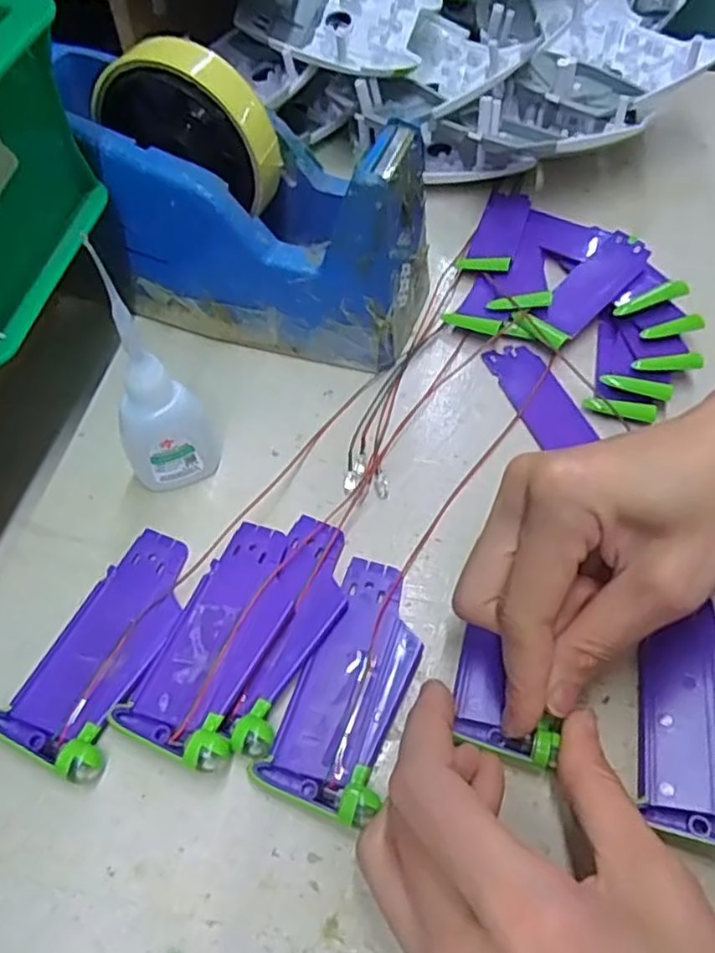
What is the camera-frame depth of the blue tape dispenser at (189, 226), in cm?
31.0
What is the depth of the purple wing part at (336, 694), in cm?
23.6
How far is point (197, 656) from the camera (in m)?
0.236
